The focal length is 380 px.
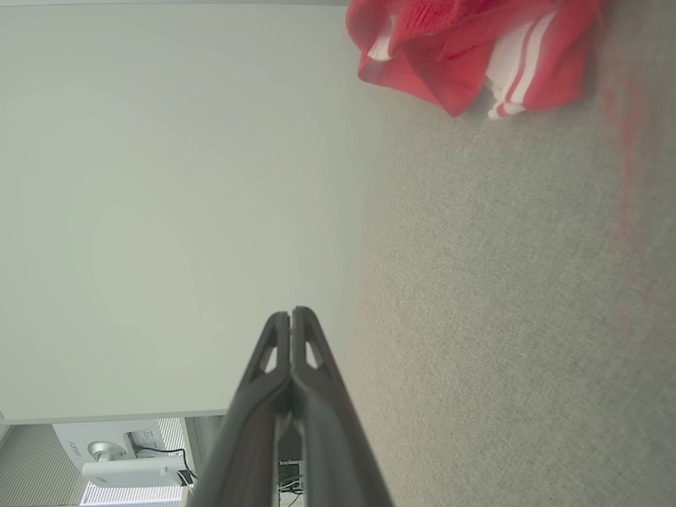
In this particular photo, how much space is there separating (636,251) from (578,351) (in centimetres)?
4.7

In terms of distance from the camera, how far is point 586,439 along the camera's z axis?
0.548 ft

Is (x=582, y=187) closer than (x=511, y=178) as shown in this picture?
Yes

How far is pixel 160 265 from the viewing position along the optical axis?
0.804 m

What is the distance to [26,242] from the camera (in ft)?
2.314

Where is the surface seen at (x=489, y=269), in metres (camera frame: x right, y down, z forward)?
(0.082, 0.009, 0.222)

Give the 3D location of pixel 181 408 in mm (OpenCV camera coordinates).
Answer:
(-435, 430, 984)

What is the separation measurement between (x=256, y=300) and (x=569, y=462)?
2.580 ft

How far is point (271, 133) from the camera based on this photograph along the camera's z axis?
73.8 centimetres

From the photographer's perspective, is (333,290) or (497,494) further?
(333,290)

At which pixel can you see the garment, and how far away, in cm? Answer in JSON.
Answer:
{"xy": [460, 46], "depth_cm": 20.8}

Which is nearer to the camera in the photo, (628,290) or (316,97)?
(628,290)

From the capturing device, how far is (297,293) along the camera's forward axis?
91.6 centimetres

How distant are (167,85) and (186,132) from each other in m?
0.085

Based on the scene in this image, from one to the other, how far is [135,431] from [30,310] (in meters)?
0.600

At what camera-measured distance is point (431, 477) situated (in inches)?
11.24

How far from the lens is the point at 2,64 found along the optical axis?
0.590m

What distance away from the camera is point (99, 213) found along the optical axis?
2.388ft
